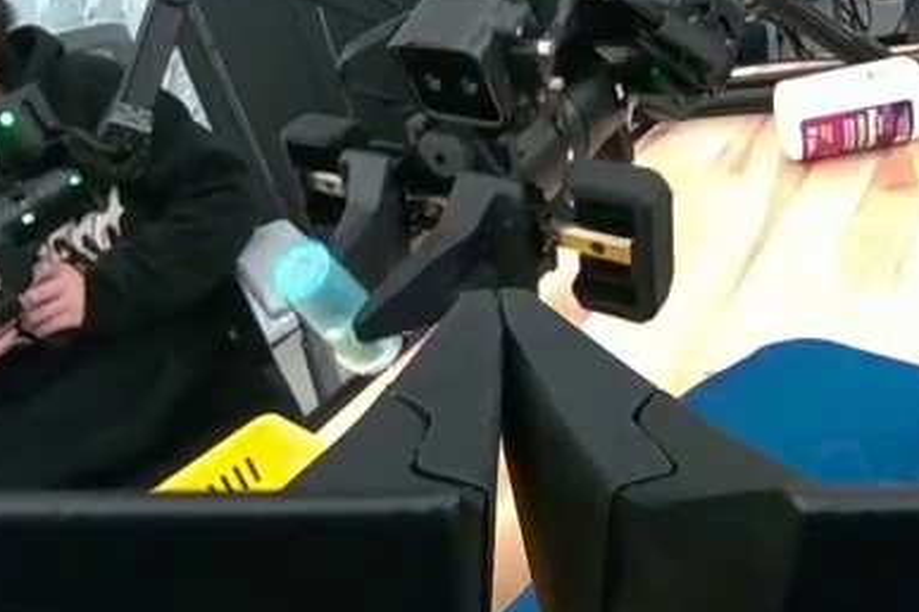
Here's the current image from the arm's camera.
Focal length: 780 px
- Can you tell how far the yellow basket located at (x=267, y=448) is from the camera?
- 37.5 centimeters.
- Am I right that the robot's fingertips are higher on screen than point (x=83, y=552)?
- Yes.
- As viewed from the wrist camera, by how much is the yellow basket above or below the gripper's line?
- Down 18.8 centimeters.
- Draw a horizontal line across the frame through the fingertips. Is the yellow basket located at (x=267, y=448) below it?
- Yes.
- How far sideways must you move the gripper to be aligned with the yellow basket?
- Left 9.3 centimeters.
